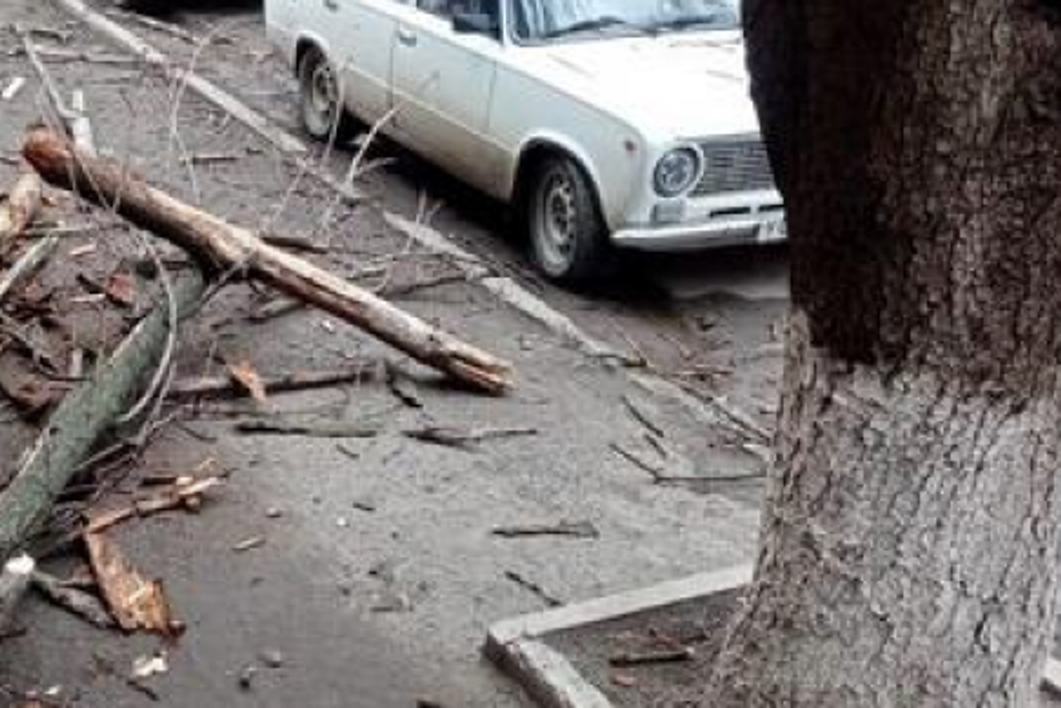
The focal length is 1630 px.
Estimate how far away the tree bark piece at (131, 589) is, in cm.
494.1
